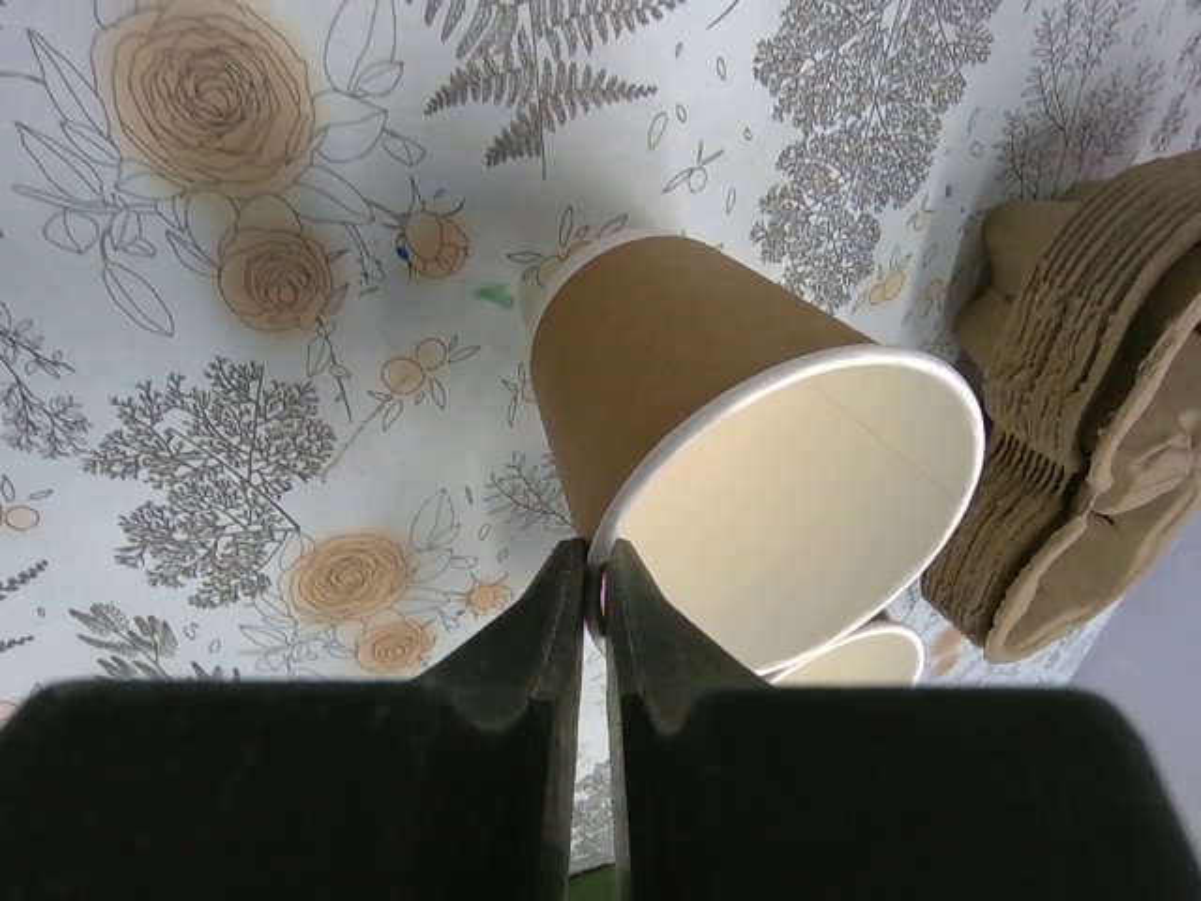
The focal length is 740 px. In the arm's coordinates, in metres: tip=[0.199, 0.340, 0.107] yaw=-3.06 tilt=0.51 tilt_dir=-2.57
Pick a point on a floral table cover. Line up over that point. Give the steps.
Floral table cover: at (286, 214)
Where the gripper would land: (461, 356)
Gap right in the image: about -0.037 m
Gap up in the image: about 0.047 m
Image right, in the arm's axes = (cos(yaw), sin(yaw)) = (cos(-3.06), sin(-3.06)) = (-0.997, -0.082)
Image up, in the arm's axes = (-sin(yaw), cos(yaw)) = (0.082, -0.997)
Move = gap right * image right + gap up * image up = -0.037 * (-0.997, -0.082) + 0.047 * (0.082, -0.997) = (0.041, -0.044) m
Goal = tip + move = (0.199, 0.340) + (0.041, -0.044) = (0.240, 0.296) m
Distance to move = sqrt(0.041^2 + (-0.044)^2) = 0.060 m
Already lined up (within 0.02 m)? 0.060 >= 0.02, so no
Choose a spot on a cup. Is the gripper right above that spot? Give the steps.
Cup: at (785, 464)
Where the gripper would land: (461, 356)
Gap right in the image: about 0.061 m
Gap up in the image: about -0.009 m
Image right, in the arm's axes = (cos(yaw), sin(yaw)) = (cos(-3.06), sin(-3.06)) = (-0.997, -0.082)
Image up, in the arm's axes = (-sin(yaw), cos(yaw)) = (0.082, -0.997)
Move = gap right * image right + gap up * image up = 0.061 * (-0.997, -0.082) + (-0.009) * (0.082, -0.997) = (-0.062, 0.004) m
Goal = tip + move = (0.199, 0.340) + (-0.062, 0.004) = (0.137, 0.344) m
Distance to move = sqrt((-0.062)^2 + 0.004^2) = 0.062 m
Lined up (within 0.02 m)? 0.062 >= 0.02, so no
